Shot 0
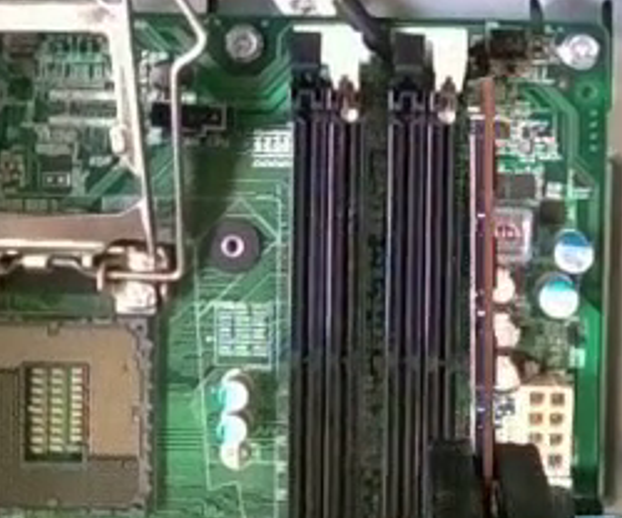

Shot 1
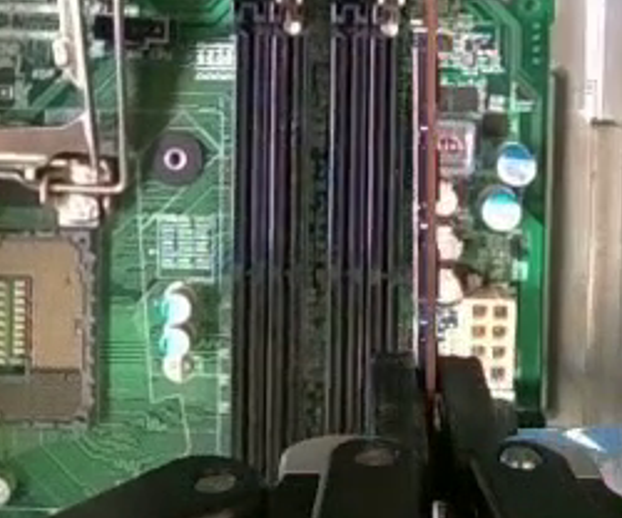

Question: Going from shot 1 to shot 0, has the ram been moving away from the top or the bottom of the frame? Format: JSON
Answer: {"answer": "the top"}

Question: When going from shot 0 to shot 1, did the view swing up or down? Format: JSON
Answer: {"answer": "down"}

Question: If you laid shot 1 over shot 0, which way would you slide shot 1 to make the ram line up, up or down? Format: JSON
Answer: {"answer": "down"}

